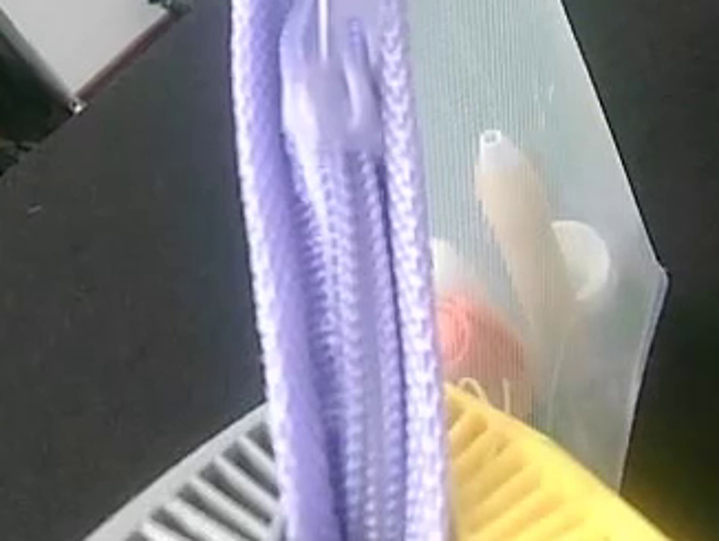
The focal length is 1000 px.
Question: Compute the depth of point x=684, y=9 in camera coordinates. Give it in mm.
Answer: Somewhere near 368 mm.

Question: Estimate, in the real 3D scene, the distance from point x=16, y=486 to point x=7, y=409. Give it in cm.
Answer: I'd say 3.6 cm.

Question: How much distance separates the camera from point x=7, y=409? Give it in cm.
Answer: Looks like 39.6 cm.

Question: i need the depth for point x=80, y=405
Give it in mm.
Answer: Around 381 mm.

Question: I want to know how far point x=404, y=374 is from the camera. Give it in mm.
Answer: Around 106 mm.

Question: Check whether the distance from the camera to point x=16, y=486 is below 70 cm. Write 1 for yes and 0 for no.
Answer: 1

